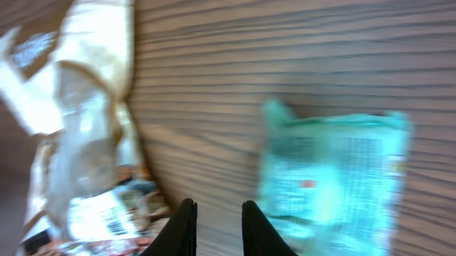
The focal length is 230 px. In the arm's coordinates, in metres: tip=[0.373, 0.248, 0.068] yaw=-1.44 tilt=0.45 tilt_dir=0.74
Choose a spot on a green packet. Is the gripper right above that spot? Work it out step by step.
Green packet: at (333, 157)
Where the gripper would land: (254, 168)
Gap right in the picture ≈ 0.046 m
Gap up in the picture ≈ 0.016 m
Picture right, in the arm's axes = (cos(yaw), sin(yaw)) = (cos(-1.44), sin(-1.44)) = (0.130, -0.991)
Picture up, in the arm's axes = (-sin(yaw), cos(yaw)) = (0.991, 0.130)
Move = gap right * picture right + gap up * picture up = 0.046 * (0.130, -0.991) + 0.016 * (0.991, 0.130) = (0.022, -0.044) m
Target = tip + move = (0.373, 0.248) + (0.022, -0.044) = (0.395, 0.204) m
Length of the move = sqrt(0.022^2 + (-0.044)^2) = 0.049 m
Lined up (within 0.02 m)? 0.049 >= 0.02, so no
